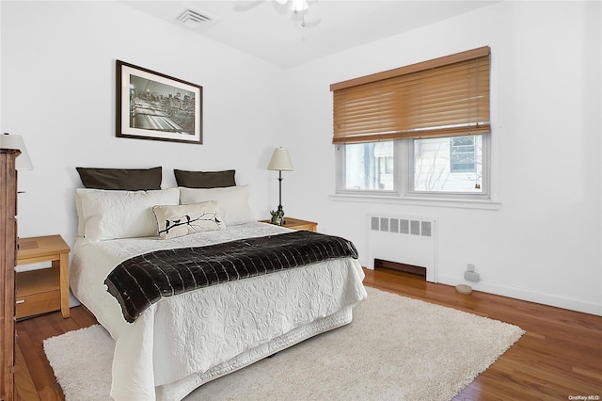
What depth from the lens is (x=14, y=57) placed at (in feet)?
8.23

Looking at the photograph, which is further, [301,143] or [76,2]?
[301,143]

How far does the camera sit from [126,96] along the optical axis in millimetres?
3062

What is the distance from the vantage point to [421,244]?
3.47m

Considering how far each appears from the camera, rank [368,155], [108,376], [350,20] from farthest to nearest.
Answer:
1. [368,155]
2. [350,20]
3. [108,376]

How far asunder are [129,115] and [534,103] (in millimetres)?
3501

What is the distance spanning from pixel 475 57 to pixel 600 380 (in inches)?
101

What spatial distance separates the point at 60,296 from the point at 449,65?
3777 millimetres

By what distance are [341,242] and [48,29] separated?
9.18 feet

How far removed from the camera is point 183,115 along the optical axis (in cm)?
351

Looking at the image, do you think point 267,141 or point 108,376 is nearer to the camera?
point 108,376

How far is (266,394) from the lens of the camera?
161 cm

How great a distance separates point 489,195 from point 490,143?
0.46 m

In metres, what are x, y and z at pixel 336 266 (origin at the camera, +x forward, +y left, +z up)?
(2.27, -0.24, -0.44)

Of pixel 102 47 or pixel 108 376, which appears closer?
pixel 108 376

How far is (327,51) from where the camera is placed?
4039 mm

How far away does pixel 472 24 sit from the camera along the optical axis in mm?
3059

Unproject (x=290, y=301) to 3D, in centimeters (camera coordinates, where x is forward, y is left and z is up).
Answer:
(197, 6, -59)

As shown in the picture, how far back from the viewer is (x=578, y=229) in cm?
261

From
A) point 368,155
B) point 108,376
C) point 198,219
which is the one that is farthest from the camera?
point 368,155

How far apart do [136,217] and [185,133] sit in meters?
1.25

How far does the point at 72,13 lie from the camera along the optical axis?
2.76 metres

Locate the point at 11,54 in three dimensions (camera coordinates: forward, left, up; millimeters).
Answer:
(2494, 2133, 1079)
